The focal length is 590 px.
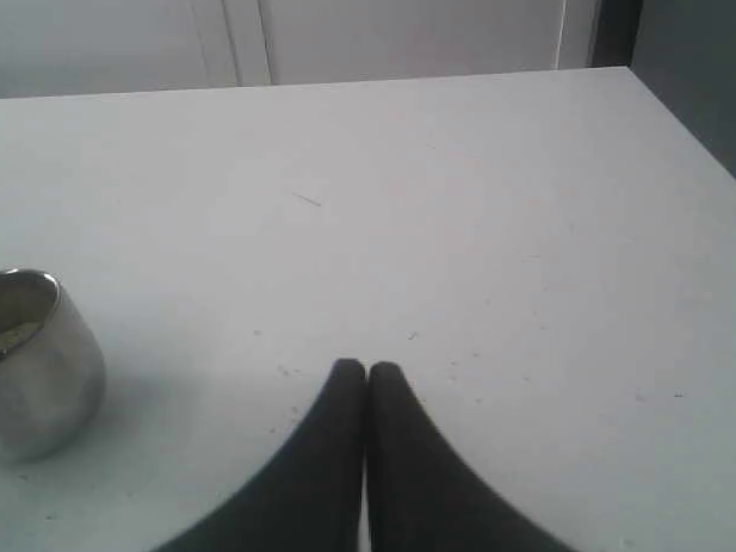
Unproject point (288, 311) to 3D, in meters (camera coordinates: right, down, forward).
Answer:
(-0.053, 0.023, 0.388)

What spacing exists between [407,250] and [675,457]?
213 mm

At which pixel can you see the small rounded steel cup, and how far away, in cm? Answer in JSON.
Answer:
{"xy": [35, 370], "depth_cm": 28.9}

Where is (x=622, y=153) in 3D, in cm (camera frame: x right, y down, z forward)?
(22.7, -11.0, 52.4)

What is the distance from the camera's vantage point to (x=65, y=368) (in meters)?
0.31

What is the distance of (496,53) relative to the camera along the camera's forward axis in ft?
3.51

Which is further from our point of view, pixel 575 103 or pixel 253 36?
pixel 253 36

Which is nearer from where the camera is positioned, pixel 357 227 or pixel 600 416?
pixel 600 416

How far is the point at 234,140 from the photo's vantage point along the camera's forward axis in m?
0.60

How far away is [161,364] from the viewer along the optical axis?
359 millimetres

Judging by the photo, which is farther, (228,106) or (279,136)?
(228,106)

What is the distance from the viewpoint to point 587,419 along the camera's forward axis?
306 mm

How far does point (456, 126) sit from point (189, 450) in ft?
1.35

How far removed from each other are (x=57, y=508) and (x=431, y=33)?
98.8cm

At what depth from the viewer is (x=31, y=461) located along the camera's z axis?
12.24 inches

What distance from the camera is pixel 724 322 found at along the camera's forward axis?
1.156 ft

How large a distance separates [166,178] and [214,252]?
0.467 ft

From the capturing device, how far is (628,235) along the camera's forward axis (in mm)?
427
